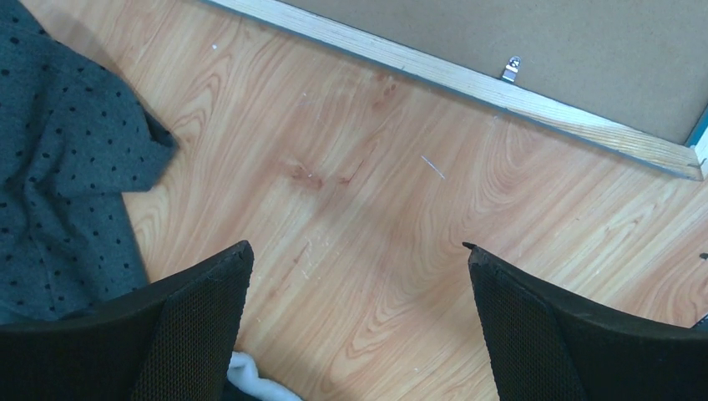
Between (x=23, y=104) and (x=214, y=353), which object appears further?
(x=23, y=104)

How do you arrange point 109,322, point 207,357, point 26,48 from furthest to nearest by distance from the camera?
point 26,48 → point 207,357 → point 109,322

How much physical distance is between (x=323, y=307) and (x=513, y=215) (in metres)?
0.16

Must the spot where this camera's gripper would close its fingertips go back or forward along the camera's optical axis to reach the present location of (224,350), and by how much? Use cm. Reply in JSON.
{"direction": "back", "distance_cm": 2.9}

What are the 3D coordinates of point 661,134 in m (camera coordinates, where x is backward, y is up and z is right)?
(-0.226, 0.044, 0.191)

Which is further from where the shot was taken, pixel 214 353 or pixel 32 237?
pixel 32 237

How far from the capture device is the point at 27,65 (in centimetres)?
23.7

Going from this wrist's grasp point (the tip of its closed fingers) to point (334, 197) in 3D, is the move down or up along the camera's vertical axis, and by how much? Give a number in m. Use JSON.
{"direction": "up", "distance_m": 0.024}

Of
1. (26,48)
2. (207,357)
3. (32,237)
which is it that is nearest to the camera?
(207,357)

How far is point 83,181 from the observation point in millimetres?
286

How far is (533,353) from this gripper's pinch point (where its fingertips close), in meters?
0.07

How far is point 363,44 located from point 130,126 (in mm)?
190

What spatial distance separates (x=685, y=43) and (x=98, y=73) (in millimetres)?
392

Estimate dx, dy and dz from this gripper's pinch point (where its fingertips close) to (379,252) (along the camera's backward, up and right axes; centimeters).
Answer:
(-12.8, -1.9, 1.5)

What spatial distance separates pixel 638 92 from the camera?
0.721 ft

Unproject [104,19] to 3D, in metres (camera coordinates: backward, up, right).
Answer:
(-0.278, 0.144, -0.199)

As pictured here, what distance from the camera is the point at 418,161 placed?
25.9cm

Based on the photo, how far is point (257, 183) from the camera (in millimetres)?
283

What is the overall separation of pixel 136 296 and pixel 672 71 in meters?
0.29

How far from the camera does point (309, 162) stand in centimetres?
27.3

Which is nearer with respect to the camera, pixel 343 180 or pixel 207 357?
pixel 207 357

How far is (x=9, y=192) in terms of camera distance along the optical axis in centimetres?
26.5

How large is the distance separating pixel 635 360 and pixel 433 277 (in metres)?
0.22

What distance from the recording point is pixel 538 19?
0.22m

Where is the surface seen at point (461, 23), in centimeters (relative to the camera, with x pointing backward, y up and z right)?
(-23.6, 11.9, 6.6)

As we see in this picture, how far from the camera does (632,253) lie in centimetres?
24.7

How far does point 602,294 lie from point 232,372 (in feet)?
0.97
